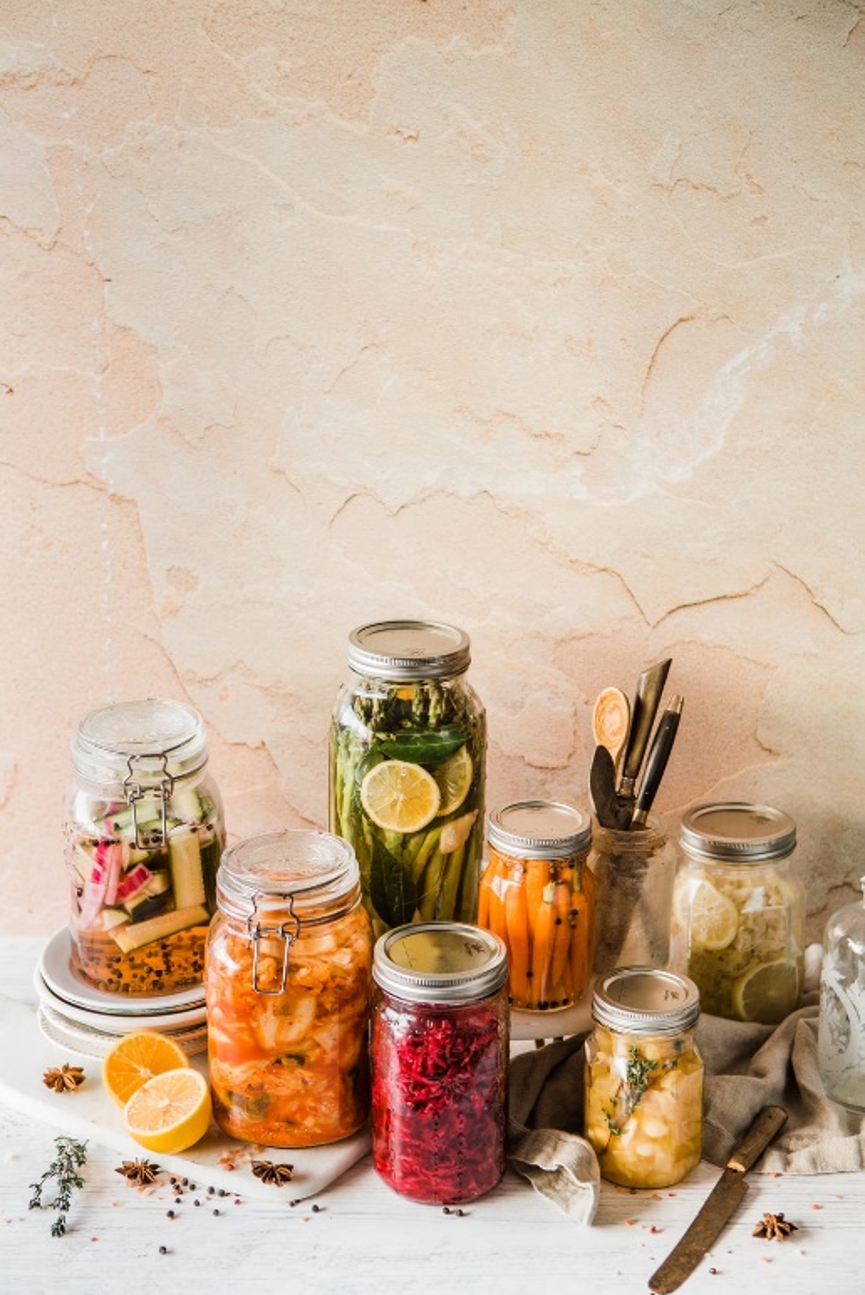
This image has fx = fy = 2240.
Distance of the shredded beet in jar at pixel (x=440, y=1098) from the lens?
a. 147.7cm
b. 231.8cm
a.
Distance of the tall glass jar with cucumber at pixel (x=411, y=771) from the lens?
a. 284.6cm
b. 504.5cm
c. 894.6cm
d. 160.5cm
d.
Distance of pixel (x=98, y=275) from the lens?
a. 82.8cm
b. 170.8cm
b.
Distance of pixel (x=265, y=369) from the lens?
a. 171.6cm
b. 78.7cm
a.
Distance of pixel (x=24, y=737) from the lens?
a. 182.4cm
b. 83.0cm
a.
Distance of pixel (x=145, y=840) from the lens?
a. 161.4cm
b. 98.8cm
a.
